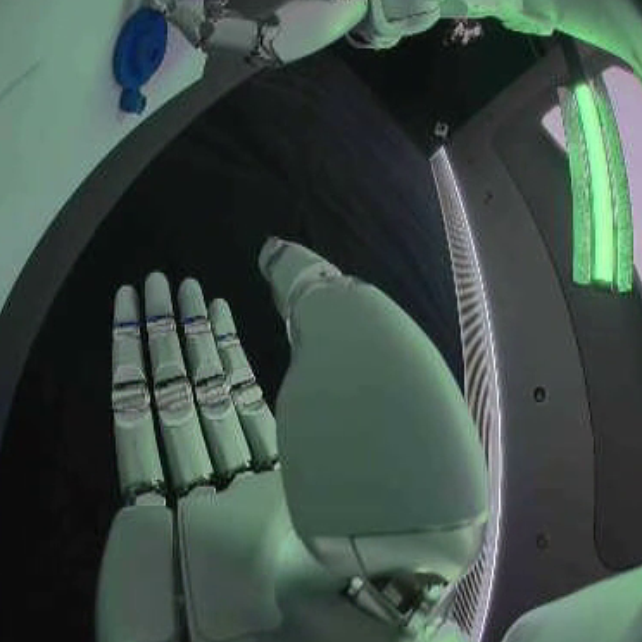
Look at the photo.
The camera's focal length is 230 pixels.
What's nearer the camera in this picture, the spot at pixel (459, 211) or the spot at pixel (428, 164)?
The spot at pixel (459, 211).

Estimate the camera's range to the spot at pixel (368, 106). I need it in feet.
5.6 feet.

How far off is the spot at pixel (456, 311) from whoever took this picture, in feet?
5.0 feet.

